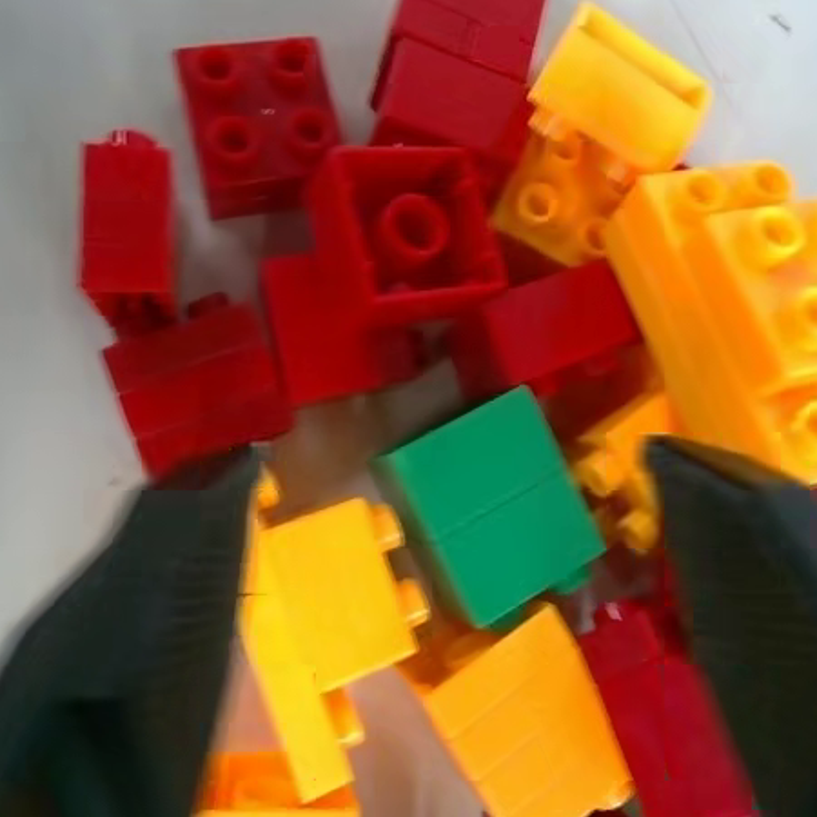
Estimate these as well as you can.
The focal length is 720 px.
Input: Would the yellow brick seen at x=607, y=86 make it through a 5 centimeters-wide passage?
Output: yes
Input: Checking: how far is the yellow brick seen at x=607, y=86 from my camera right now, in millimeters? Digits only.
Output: 135
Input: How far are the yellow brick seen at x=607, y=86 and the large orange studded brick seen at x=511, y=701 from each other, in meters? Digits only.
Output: 0.114
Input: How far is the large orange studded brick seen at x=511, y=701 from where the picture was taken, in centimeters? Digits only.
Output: 12.2
